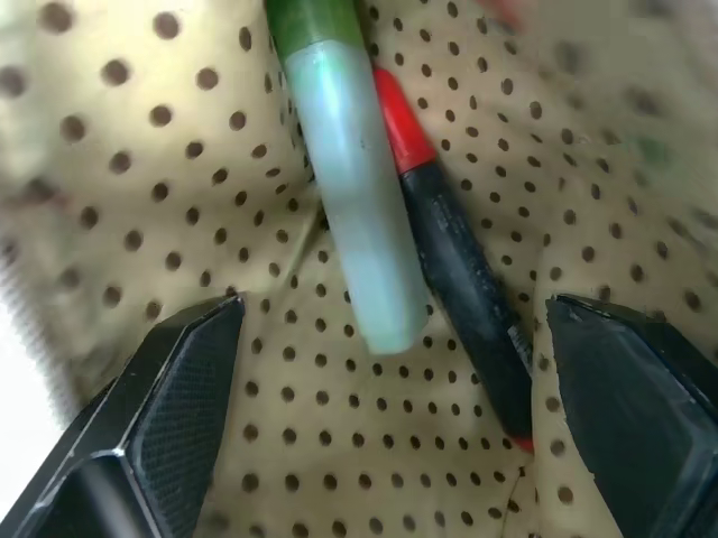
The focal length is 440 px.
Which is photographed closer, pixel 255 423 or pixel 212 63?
pixel 212 63

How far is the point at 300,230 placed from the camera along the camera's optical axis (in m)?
0.111

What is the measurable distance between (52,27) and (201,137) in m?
0.026

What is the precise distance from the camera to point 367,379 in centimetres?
11.8

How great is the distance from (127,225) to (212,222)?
0.020 meters

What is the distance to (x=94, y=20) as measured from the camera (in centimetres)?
6.4

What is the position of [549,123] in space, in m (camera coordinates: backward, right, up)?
(-0.095, 0.042, 0.031)

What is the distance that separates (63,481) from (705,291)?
0.103 metres

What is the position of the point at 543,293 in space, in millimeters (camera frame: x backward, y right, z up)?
(-106, 46, -6)

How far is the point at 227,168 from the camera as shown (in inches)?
3.67

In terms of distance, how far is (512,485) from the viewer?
0.371 ft

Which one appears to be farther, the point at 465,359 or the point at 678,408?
the point at 465,359

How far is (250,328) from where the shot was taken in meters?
0.104

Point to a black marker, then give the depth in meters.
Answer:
(459, 280), 0.115 meters

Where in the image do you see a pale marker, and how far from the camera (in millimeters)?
[353,213], 115 millimeters

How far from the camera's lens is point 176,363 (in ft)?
0.218

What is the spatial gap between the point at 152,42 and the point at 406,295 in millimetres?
78

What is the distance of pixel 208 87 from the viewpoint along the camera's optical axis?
3.06 inches
